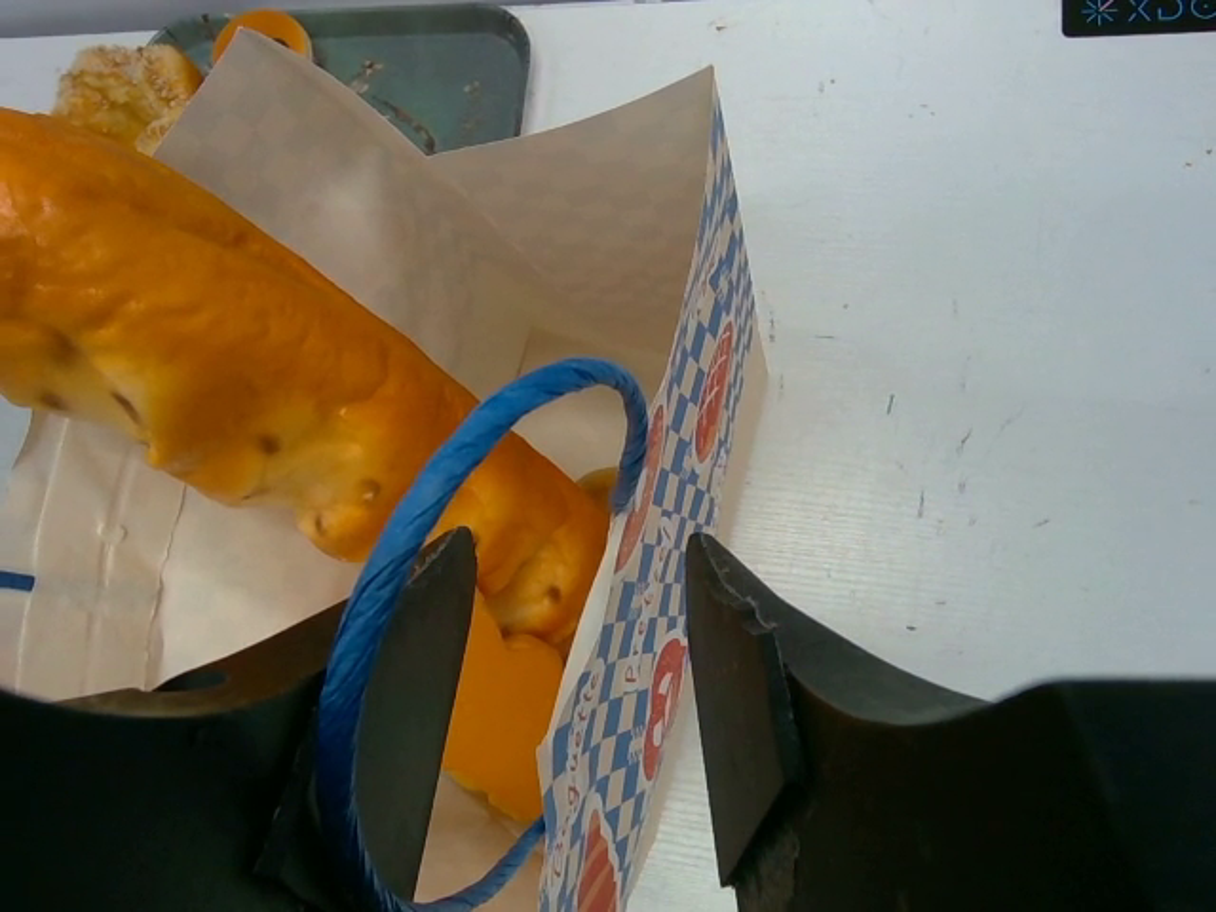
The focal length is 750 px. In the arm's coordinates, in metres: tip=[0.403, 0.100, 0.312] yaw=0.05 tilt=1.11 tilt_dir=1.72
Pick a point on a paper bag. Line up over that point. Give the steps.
Paper bag: pixel (580, 238)
Going straight down, the gripper lands at: (630, 574)
Offset right in the image: about -0.025 m
Offset up in the image: about 0.125 m
Image right, in the arm's axes = (cos(yaw), sin(yaw)) = (cos(0.05), sin(0.05)) = (0.999, 0.050)
Image up, in the arm's axes = (-sin(yaw), cos(yaw)) = (-0.050, 0.999)
Move = offset right * image right + offset up * image up = -0.025 * (0.999, 0.050) + 0.125 * (-0.050, 0.999) = (-0.031, 0.124) m
Goal = tip + move = (0.403, 0.100) + (-0.031, 0.124) = (0.372, 0.224) m
Distance to move = sqrt((-0.031)^2 + 0.124^2) = 0.128 m
Lined up already (within 0.02 m)? 0.128 >= 0.02, so no
